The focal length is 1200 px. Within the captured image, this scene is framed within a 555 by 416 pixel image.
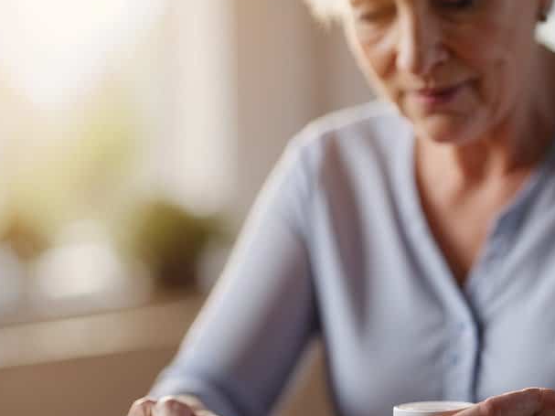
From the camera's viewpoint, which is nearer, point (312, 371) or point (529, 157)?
point (529, 157)

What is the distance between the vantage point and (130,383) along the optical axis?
272 cm

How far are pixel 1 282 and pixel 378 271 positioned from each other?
1622 millimetres

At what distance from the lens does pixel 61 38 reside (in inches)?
127

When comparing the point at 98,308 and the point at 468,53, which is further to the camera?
the point at 98,308

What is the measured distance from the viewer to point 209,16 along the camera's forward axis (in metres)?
3.58

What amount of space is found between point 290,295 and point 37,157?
1685 mm

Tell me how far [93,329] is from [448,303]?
5.22ft

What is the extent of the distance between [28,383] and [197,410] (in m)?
1.30

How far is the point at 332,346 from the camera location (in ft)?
5.09

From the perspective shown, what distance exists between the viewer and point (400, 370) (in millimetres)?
1458

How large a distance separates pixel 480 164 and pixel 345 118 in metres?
0.32

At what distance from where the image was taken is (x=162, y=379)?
4.97 ft

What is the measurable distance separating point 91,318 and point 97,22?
854 millimetres

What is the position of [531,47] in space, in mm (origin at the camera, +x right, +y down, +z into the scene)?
(309, -196, 1459)

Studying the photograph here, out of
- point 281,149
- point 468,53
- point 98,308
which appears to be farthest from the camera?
point 281,149

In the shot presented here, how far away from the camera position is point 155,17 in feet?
11.5

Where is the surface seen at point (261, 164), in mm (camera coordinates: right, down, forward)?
(-50, -133, 3654)

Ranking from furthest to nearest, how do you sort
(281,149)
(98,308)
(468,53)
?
(281,149)
(98,308)
(468,53)

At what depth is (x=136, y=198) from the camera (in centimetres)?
332

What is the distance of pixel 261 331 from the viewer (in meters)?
1.54

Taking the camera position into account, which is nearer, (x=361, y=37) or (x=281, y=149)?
(x=361, y=37)

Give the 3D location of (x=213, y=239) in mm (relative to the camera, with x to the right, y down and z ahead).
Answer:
(-175, 85, 3269)
